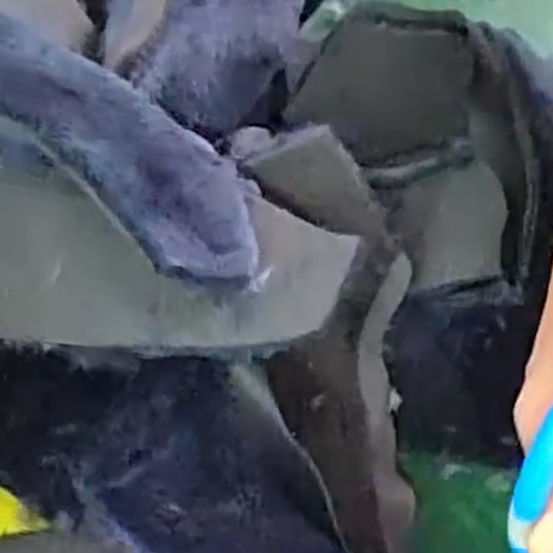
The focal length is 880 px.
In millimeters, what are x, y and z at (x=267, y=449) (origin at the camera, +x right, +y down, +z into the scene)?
(-4, 74, 376)

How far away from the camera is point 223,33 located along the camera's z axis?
0.472 meters

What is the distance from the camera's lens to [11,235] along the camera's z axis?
1.271 feet

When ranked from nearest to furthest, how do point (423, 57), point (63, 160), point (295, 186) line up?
point (63, 160)
point (295, 186)
point (423, 57)

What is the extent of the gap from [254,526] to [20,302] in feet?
0.469

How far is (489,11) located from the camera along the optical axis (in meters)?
0.677

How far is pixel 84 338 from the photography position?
384mm

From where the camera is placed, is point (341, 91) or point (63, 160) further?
point (341, 91)

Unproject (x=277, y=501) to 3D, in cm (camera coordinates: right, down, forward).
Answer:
(0.0, 9.2, 35.9)

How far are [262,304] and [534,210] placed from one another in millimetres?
195

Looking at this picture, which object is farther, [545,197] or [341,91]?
[341,91]

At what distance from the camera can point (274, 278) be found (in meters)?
0.393

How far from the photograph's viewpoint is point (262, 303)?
0.389 metres

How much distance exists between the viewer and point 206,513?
13.74 inches

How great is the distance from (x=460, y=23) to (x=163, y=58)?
18.0cm

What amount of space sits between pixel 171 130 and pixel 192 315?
0.296 feet

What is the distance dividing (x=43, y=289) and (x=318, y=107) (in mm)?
245

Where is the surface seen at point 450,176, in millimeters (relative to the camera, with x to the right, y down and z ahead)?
(108, -62, 560)

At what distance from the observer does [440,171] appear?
563 mm

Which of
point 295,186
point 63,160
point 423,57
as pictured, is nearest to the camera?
point 63,160

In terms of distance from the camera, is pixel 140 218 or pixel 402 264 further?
pixel 402 264

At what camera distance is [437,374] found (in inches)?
19.88

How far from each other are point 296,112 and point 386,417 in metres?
0.201
